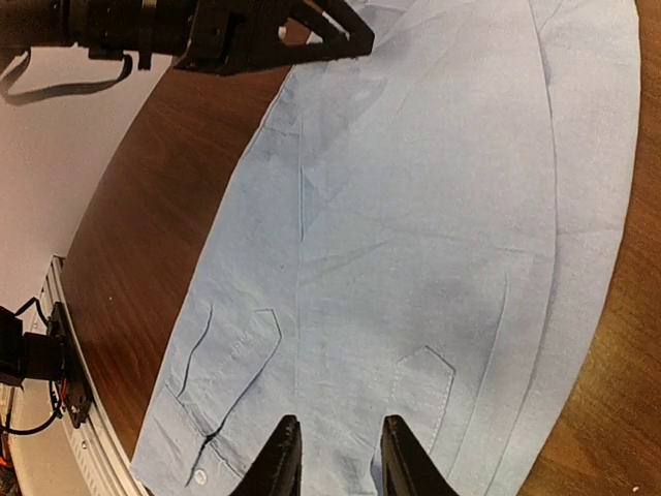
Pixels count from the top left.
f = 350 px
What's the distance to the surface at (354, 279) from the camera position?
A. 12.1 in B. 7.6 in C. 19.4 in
B
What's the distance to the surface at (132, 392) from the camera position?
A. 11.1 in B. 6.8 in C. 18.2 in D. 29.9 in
A
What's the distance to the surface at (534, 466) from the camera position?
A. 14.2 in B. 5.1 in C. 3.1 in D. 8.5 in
B
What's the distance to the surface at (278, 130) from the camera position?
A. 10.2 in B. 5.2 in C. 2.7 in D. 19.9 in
A
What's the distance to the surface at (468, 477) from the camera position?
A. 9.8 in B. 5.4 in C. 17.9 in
B
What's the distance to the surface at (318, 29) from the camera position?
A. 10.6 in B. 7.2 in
B
